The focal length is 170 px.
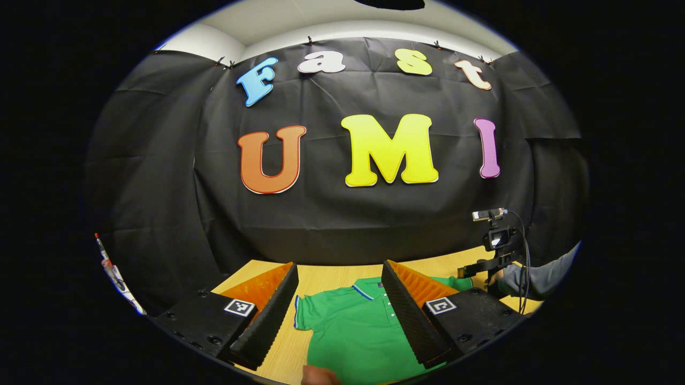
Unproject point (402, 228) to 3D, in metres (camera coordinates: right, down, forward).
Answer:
(0.209, 0.125, 0.554)

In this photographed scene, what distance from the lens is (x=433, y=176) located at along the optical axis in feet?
1.762

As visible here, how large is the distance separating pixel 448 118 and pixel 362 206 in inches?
20.97

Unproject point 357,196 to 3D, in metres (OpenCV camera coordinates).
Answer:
(0.055, 0.000, 0.567)

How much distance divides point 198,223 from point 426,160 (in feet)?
3.212

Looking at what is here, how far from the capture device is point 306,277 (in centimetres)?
50.3

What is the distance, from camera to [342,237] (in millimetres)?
576

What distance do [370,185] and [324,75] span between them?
61.1 cm

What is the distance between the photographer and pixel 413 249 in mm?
568

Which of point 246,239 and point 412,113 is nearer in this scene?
point 412,113

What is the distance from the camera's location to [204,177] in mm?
572

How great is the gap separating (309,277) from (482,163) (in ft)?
2.604

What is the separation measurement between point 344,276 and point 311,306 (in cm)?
17.6

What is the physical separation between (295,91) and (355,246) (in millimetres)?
782

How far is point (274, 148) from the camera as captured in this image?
24.12 inches

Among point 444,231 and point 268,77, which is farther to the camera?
point 268,77

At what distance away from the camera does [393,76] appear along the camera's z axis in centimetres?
57.0

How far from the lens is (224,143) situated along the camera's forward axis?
23.84 inches

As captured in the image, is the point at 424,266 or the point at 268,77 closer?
the point at 424,266

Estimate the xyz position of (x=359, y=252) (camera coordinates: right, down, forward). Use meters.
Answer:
(0.065, 0.228, 0.581)

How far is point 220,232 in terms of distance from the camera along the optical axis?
0.616 m
